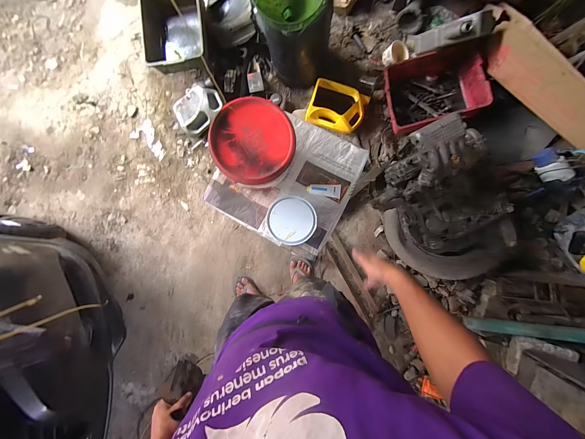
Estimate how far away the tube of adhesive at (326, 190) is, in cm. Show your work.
Opposite edges: (306, 188), (341, 191)
True size: about 9.6 cm
Apparent size = sqrt((341 - 306)^2 + (191 - 188)^2) = 35 px
Focal length: about 260 px
Distance = focal length * true size / apparent size = 260 * 9.6 / 35 = 71.3 cm
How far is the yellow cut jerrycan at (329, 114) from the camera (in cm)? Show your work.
Opposite edges: (310, 98), (364, 117)
True size: about 30.7 cm
Apparent size = sqrt((364 - 310)^2 + (117 - 98)^2) = 57 px
Distance = focal length * true size / apparent size = 260 * 30.7 / 57 = 140.0 cm
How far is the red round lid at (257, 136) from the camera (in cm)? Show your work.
Opposite edges: (251, 96), (252, 187)
True size: about 19.2 cm
Apparent size = sqrt((252 - 251)^2 + (187 - 96)^2) = 91 px
Distance = focal length * true size / apparent size = 260 * 19.2 / 91 = 54.9 cm
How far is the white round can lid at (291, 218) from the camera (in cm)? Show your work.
Opposite edges: (265, 220), (317, 220)
True size: about 12.8 cm
Apparent size = 317 - 265 = 52 px
Distance = focal length * true size / apparent size = 260 * 12.8 / 52 = 64.0 cm
